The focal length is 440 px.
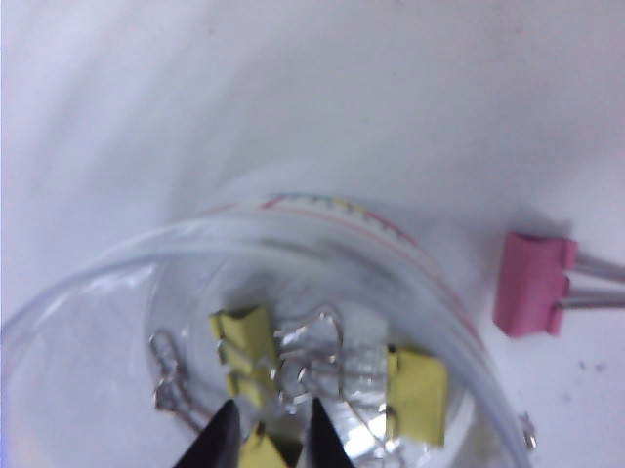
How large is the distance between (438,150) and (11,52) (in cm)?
12.7

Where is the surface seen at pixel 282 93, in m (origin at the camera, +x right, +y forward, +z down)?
(-0.010, 0.122, -0.038)

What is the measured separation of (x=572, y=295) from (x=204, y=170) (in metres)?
0.108

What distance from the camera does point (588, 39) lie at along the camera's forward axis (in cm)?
11.0

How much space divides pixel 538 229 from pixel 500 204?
0.040 feet

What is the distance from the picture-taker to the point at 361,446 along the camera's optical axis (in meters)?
0.135

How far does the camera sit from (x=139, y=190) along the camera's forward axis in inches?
5.24

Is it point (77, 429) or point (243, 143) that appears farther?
point (77, 429)

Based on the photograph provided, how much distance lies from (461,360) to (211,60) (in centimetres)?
10.8

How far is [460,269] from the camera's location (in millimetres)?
124

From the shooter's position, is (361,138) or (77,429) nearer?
(361,138)

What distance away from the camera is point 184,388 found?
14.4cm

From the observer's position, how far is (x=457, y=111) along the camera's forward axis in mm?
117

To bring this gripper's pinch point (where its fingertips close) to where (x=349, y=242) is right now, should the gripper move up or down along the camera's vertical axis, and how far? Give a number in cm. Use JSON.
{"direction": "up", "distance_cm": 3.5}

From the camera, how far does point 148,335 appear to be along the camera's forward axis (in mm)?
142

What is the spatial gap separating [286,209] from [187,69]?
0.048 metres

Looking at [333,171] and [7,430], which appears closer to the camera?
[333,171]

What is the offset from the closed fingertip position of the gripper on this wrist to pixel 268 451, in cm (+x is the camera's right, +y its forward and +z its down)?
(-0.6, 3.8, 2.9)

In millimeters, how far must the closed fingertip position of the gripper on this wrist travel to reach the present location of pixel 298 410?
44

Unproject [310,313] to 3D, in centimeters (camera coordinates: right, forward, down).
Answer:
(-0.2, 13.0, 2.4)

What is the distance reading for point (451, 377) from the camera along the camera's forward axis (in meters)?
0.123

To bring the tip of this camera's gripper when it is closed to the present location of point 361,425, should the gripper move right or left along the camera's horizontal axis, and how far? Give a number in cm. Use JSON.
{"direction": "right", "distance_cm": 2.2}

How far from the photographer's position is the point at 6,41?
130mm

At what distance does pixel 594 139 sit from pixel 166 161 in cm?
11.6

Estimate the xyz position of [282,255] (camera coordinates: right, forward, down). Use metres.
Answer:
(-0.010, 0.126, 0.007)
